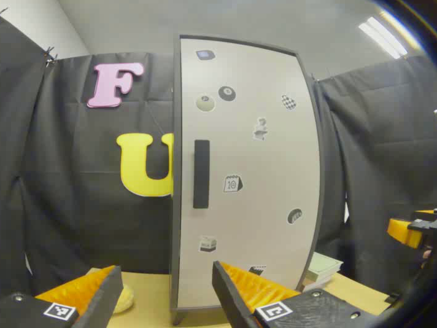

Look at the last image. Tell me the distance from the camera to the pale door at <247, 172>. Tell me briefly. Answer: Estimated at 0.428 m.
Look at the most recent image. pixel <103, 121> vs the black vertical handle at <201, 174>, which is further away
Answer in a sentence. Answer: Pixel <103, 121> is the farther one.
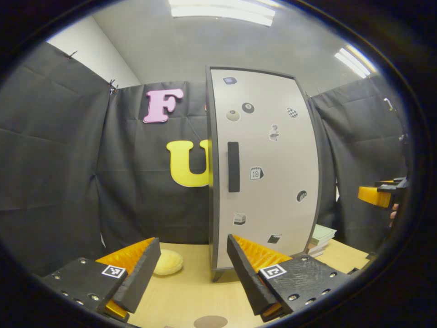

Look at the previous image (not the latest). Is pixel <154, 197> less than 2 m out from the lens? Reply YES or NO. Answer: YES.
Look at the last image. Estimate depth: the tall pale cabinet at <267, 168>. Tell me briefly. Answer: About 0.416 m from the camera.
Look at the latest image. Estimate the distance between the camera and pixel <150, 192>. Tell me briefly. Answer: 0.771 m.
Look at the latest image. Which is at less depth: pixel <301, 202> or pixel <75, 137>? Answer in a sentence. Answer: Pixel <301, 202> is nearer the lens.
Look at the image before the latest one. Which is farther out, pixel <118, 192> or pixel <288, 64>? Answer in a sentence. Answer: Pixel <118, 192> is farther.
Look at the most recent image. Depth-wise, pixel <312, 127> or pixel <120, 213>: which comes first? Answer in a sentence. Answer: Pixel <312, 127> sits closer.
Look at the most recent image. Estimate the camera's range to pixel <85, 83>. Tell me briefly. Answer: 0.521 m.
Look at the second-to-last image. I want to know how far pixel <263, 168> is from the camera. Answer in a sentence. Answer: It's about 0.439 m away.
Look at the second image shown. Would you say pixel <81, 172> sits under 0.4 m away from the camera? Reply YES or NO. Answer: NO.
